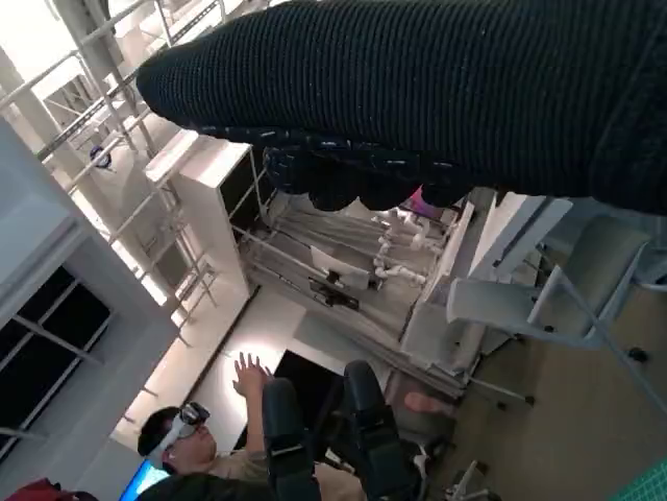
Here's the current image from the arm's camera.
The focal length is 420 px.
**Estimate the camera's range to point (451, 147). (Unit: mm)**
~68 mm.

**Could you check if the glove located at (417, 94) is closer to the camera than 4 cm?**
No.

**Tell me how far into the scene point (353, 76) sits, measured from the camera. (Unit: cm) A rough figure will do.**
~7 cm.

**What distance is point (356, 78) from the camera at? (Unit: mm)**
~70 mm.

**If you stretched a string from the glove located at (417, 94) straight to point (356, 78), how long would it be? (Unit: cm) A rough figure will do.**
~1 cm.

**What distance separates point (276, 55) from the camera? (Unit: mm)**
~74 mm.

